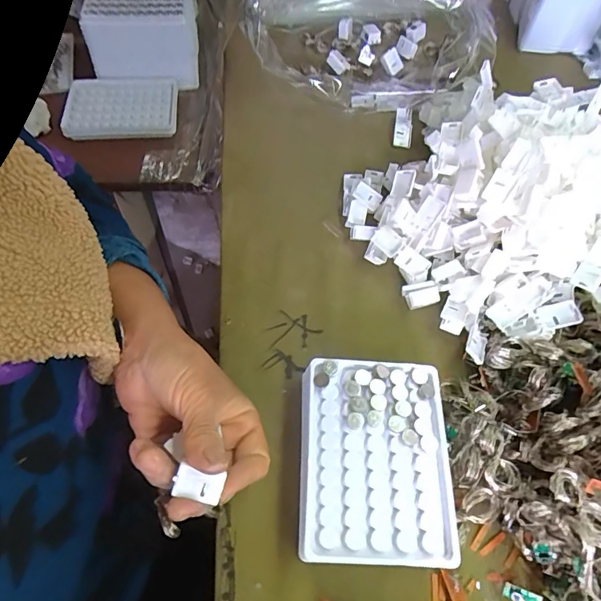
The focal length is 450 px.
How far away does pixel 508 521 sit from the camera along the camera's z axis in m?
0.298

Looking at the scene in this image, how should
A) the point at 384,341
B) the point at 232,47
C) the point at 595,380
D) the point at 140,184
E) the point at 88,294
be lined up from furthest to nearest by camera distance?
the point at 232,47 → the point at 140,184 → the point at 384,341 → the point at 595,380 → the point at 88,294

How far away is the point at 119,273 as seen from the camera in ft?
1.129

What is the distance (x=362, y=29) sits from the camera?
60.5 cm

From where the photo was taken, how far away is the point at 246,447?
0.951 feet

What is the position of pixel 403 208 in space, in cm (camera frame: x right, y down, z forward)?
(8.9, -8.0, 38.9)

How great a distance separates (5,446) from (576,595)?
35.7cm

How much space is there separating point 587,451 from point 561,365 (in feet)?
0.228

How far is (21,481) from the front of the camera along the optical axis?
9.85 inches

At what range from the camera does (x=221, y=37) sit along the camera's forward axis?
0.615 m

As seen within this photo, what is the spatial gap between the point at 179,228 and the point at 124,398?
955 mm

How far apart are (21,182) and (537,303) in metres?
0.371

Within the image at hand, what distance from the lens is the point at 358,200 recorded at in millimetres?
429

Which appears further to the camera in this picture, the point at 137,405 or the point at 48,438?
the point at 137,405

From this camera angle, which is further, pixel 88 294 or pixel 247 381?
pixel 247 381

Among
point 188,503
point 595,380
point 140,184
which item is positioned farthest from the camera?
point 140,184

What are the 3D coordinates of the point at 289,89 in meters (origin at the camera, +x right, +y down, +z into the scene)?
(-0.013, -0.251, 0.533)

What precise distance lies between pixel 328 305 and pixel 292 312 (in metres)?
0.031

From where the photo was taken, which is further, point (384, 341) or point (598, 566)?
point (384, 341)

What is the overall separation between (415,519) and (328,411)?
8.6cm

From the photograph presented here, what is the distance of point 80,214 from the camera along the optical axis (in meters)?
0.303

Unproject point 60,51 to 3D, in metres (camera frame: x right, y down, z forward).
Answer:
(-0.333, -0.345, 0.623)

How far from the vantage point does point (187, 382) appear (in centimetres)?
27.8
